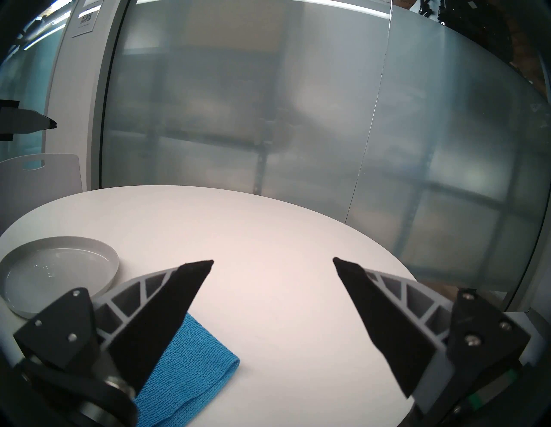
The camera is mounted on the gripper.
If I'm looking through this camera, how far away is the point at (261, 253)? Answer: 416 mm
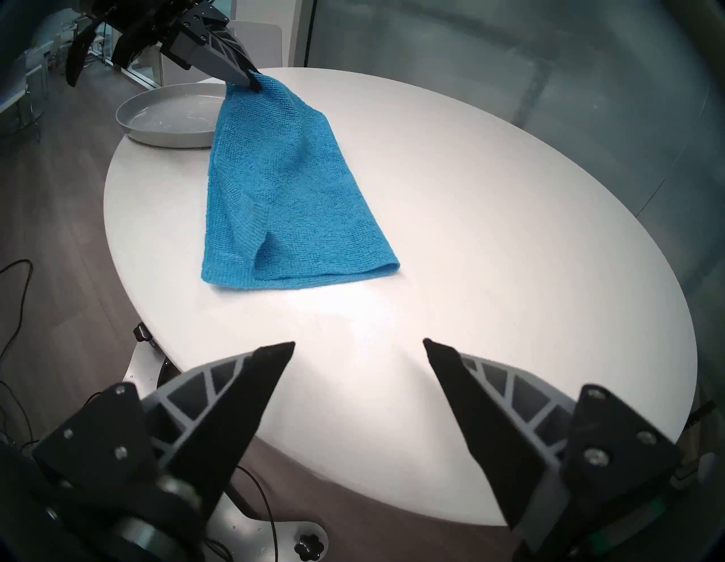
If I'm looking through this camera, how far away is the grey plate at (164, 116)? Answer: 291 mm
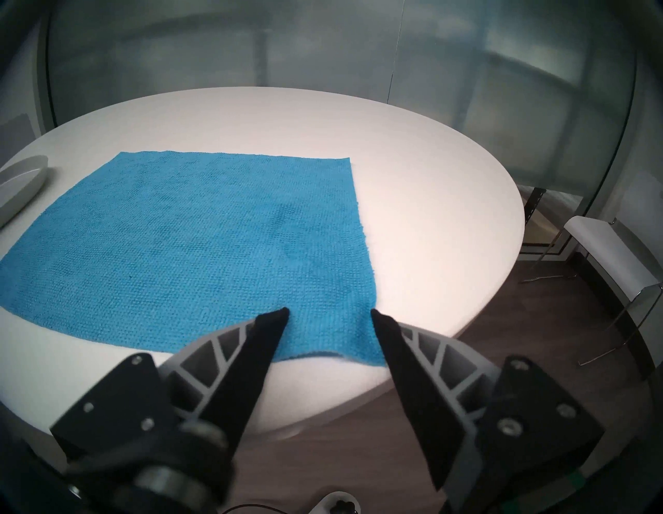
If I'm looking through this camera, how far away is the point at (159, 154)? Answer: 266 mm
